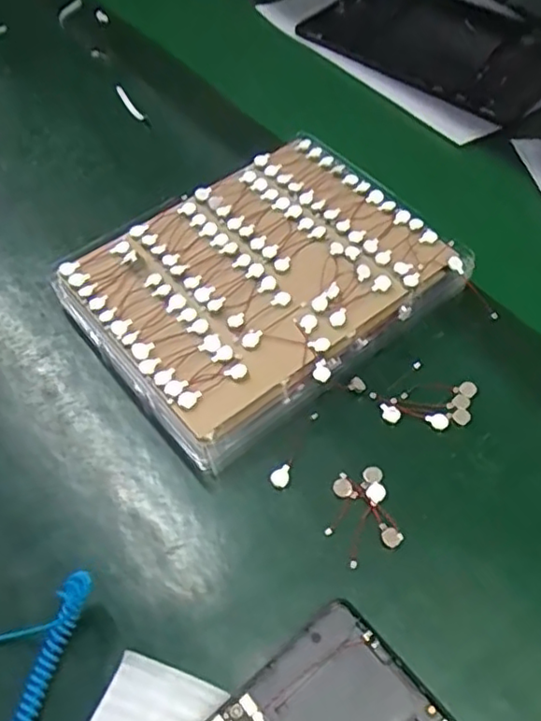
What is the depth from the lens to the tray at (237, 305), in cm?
39.8
